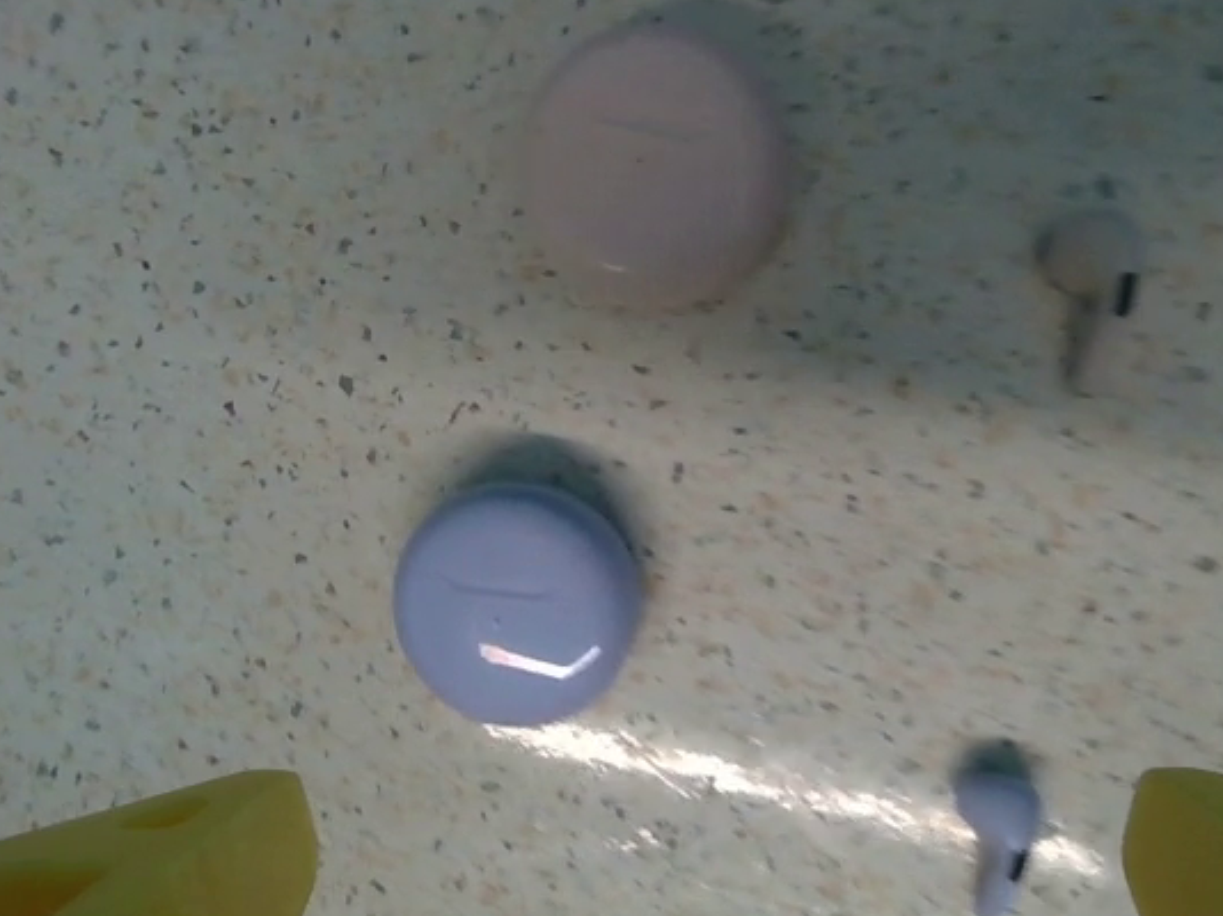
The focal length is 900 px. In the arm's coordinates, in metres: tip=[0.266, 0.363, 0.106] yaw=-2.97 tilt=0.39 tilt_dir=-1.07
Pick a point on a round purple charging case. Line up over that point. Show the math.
Round purple charging case: pixel (518, 607)
Spot straight below the gripper: (772, 612)
Error right in the image ≈ -0.047 m
Error up in the image ≈ 0.004 m
Image right, in the arm's axes = (cos(yaw), sin(yaw)) = (cos(-2.97), sin(-2.97)) = (-0.985, -0.171)
Image up, in the arm's axes = (-sin(yaw), cos(yaw)) = (0.171, -0.985)
Move = error right × image right + error up × image up = -0.047 × (-0.985, -0.171) + 0.004 × (0.171, -0.985) = (0.047, 0.004) m
Goal = tip + move = (0.266, 0.363) + (0.047, 0.004) = (0.313, 0.367) m
Length of the move = √(0.047² + 0.004²) = 0.047 m
Lined up before moving (within 0.02 m)? 0.047 ≥ 0.02, so no
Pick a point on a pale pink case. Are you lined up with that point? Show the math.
Pale pink case: pixel (656, 168)
Spot straight below the gripper: (772, 612)
Error right in the image ≈ -0.018 m
Error up in the image ≈ 0.083 m
Image right, in the arm's axes = (cos(yaw), sin(yaw)) = (cos(-2.97), sin(-2.97)) = (-0.985, -0.171)
Image up, in the arm's axes = (-sin(yaw), cos(yaw)) = (0.171, -0.985)
Move = error right × image right + error up × image up = -0.018 × (-0.985, -0.171) + 0.083 × (0.171, -0.985) = (0.032, -0.079) m
Goal = tip + move = (0.266, 0.363) + (0.032, -0.079) = (0.298, 0.284) m
Length of the move = √(0.032² + (-0.079)²) = 0.085 m
Lined up (within 0.02 m)? 0.085 ≥ 0.02, so no
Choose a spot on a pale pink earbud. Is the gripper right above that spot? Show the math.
Pale pink earbud: pixel (1091, 280)
Spot straight below the gripper: (772, 612)
Error right in the image ≈ 0.058 m
Error up in the image ≈ 0.065 m
Image right, in the arm's axes = (cos(yaw), sin(yaw)) = (cos(-2.97), sin(-2.97)) = (-0.985, -0.171)
Image up, in the arm's axes = (-sin(yaw), cos(yaw)) = (0.171, -0.985)
Move = error right × image right + error up × image up = 0.058 × (-0.985, -0.171) + 0.065 × (0.171, -0.985) = (-0.046, -0.074) m
Goal = tip + move = (0.266, 0.363) + (-0.046, -0.074) = (0.220, 0.289) m
Length of the move = √((-0.046)² + (-0.074)²) = 0.087 m
Lined up (within 0.02 m)? 0.087 ≥ 0.02, so no
